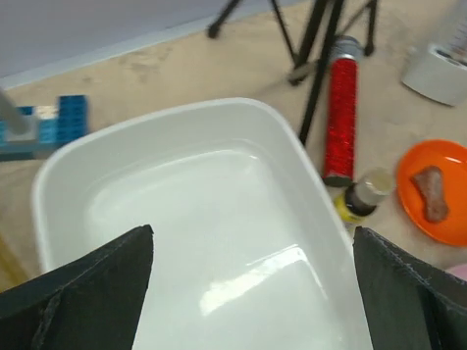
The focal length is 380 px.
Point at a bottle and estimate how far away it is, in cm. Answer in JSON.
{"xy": [361, 197], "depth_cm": 35.7}
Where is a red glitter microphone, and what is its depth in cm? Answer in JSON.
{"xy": [346, 55], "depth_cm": 54.2}
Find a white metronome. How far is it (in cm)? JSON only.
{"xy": [444, 68], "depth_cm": 53.7}
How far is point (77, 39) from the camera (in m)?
0.51
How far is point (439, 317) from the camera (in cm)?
7.5
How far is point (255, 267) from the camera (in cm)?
44.3
